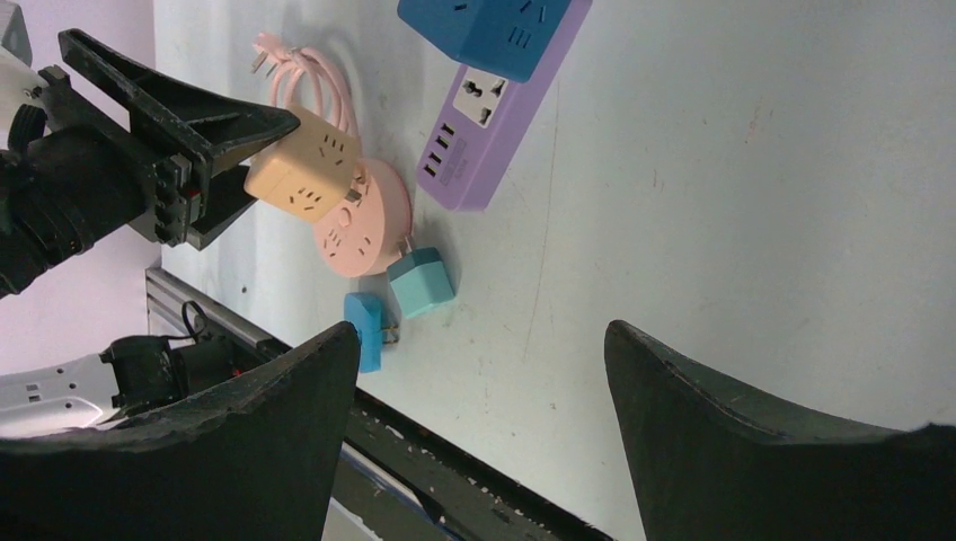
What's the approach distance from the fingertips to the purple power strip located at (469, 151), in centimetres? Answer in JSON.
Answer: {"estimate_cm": 18.0}
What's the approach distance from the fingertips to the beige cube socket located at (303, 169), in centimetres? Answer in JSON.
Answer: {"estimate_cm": 18.1}
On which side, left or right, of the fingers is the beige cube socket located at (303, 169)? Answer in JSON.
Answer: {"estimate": "left"}
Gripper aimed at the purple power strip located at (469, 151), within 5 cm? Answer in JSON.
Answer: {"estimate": false}
